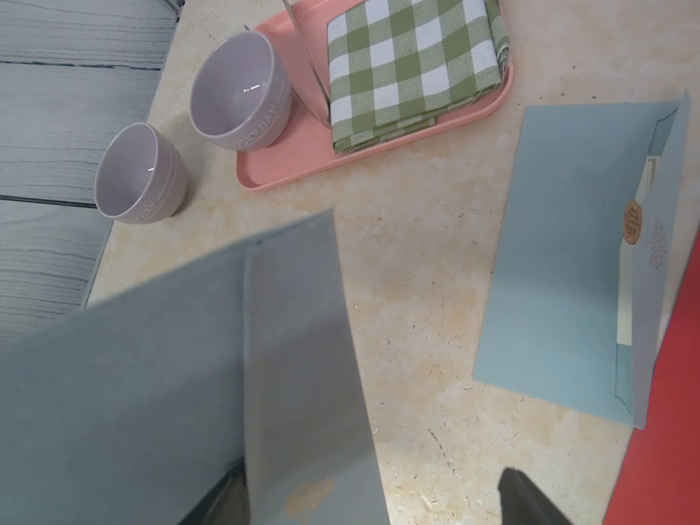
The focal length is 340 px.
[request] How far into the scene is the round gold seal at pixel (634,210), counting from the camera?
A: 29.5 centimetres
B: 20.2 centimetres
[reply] B
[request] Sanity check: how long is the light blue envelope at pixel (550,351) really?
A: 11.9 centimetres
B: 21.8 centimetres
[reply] B
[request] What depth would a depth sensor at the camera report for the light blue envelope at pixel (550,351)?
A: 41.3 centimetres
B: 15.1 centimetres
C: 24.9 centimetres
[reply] C
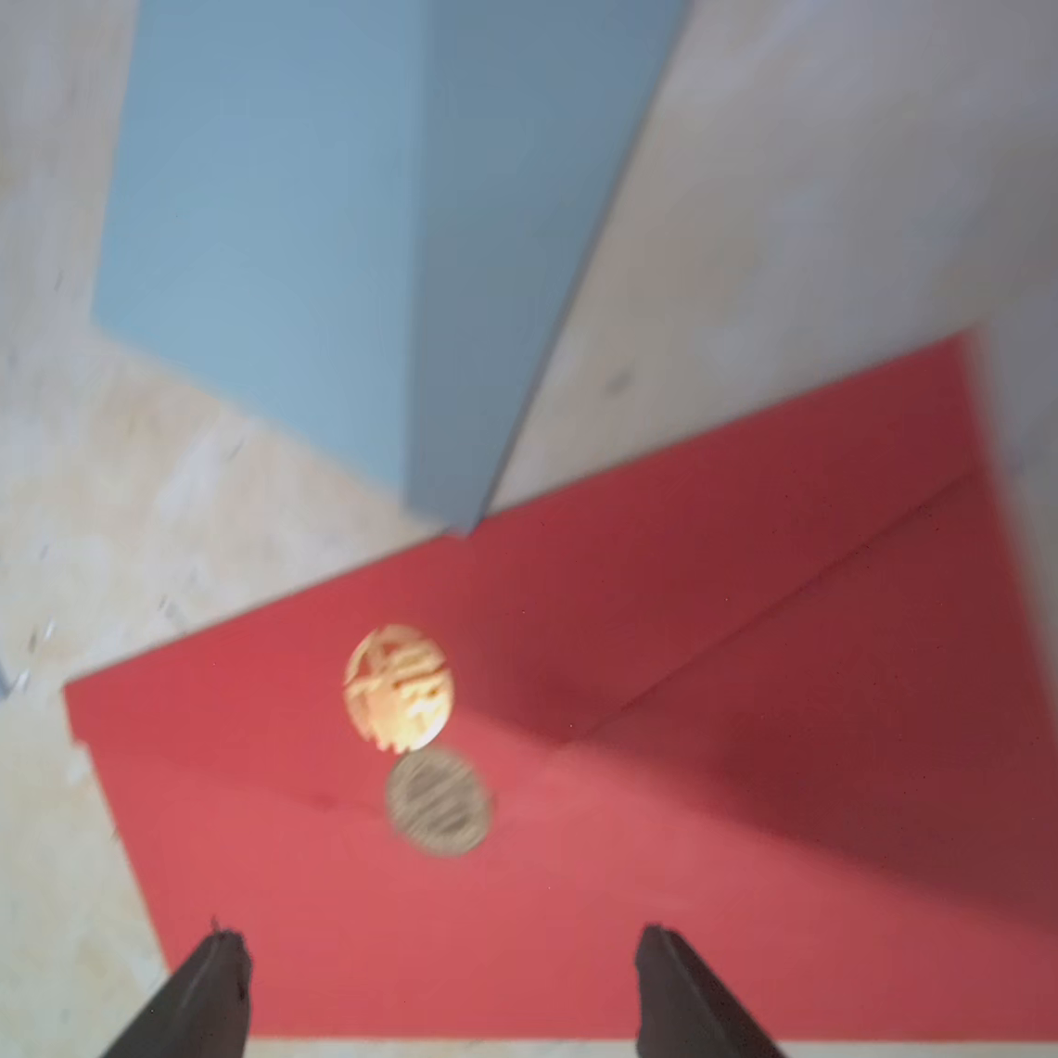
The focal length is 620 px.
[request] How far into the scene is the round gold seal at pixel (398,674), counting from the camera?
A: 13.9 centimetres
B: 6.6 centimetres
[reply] A
